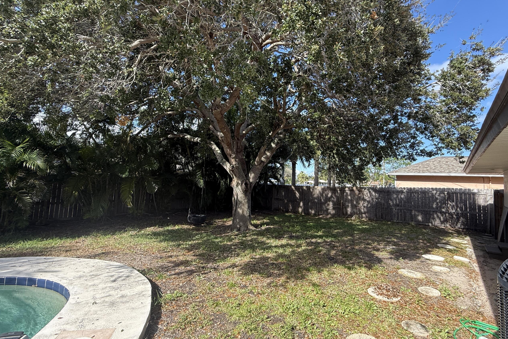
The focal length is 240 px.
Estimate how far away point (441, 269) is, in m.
4.811
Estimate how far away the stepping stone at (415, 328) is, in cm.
275.8
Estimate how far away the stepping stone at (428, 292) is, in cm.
376.0
